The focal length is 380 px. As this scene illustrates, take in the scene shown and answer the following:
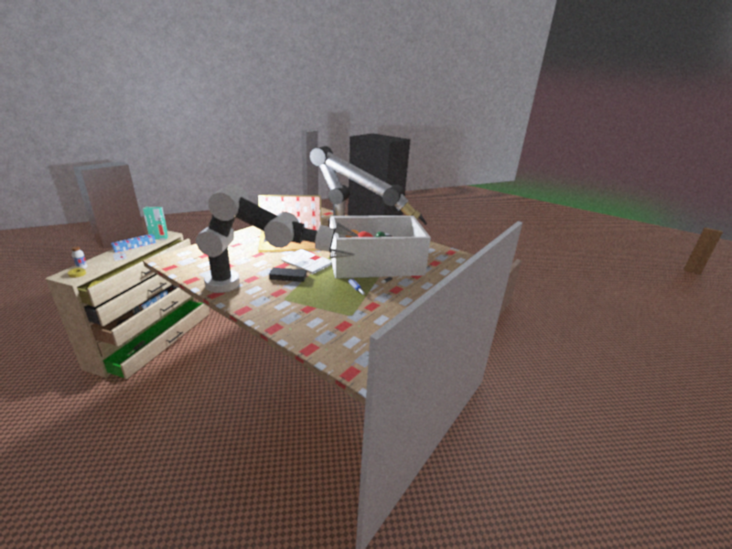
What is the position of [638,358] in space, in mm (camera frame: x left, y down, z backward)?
(-1653, 508, -2303)

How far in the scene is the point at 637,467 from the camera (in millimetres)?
1641

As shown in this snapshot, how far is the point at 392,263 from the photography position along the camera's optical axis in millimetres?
1544

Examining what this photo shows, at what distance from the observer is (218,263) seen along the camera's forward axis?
1.364 m

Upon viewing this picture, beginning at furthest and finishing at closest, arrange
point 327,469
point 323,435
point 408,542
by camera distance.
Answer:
point 323,435 → point 327,469 → point 408,542

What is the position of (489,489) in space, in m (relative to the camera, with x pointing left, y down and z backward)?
(-0.492, 0.862, -1.516)

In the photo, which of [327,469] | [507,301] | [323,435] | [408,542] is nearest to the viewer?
[408,542]

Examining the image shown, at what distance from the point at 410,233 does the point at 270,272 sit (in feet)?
2.172

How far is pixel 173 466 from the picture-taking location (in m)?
1.540

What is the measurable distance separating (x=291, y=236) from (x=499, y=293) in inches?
38.57

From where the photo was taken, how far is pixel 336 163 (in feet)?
6.139

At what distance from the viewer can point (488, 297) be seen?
1.567m

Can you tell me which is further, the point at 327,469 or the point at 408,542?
the point at 327,469

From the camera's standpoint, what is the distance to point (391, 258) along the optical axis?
1533 millimetres

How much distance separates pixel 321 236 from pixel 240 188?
0.329 m

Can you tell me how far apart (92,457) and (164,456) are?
0.923 feet

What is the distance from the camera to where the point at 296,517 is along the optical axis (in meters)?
1.387

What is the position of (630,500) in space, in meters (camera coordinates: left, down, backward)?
(-1.054, 0.897, -1.508)

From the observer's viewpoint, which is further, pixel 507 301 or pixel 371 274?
pixel 507 301

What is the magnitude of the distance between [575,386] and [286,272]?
1.671 meters

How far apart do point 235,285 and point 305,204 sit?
2.164ft

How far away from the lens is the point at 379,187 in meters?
1.830
